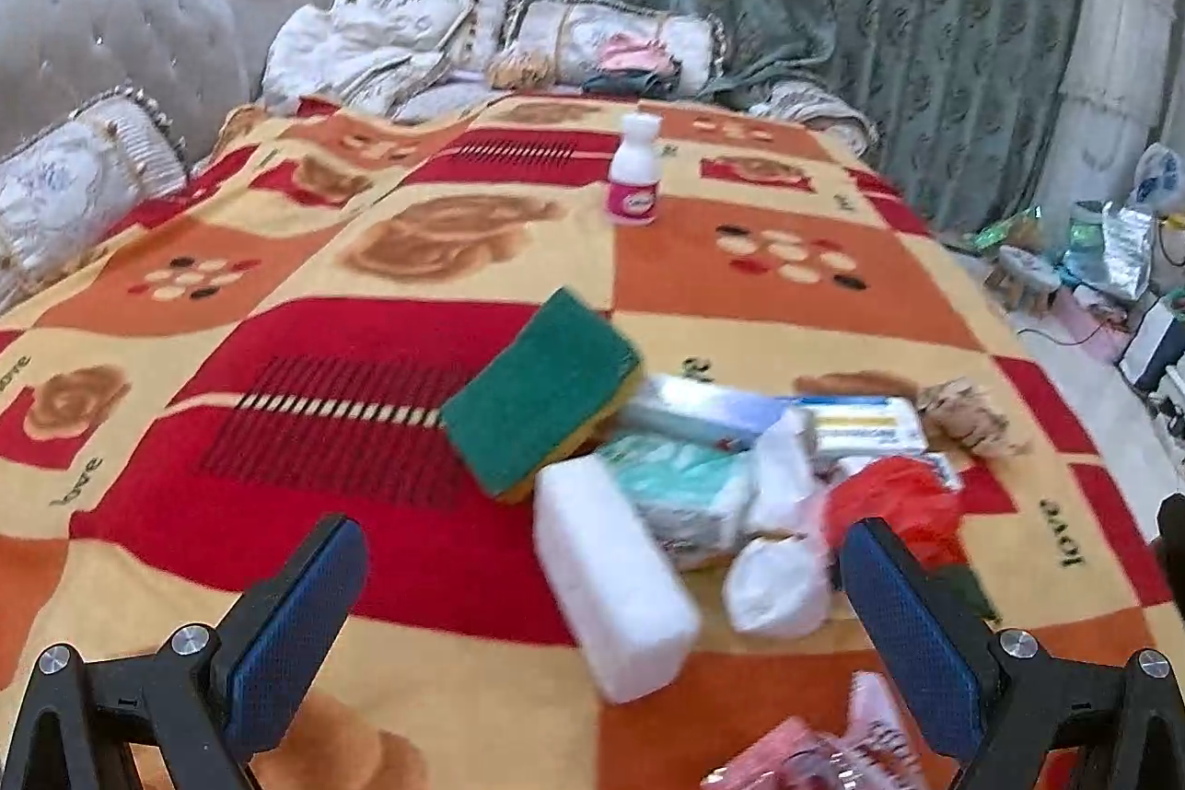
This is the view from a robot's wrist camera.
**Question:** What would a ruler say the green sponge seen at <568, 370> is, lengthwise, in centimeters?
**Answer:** 9.5 centimeters, roughly.

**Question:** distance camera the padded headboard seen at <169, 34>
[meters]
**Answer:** Its depth is about 0.833 meters.

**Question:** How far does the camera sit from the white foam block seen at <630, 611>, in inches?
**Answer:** Somewhere near 6.7 inches.

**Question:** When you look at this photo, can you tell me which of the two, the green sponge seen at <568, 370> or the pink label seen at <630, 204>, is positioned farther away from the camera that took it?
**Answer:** It's the pink label.

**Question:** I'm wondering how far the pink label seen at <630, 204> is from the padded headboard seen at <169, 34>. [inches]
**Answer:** It comes to 47.9 inches.

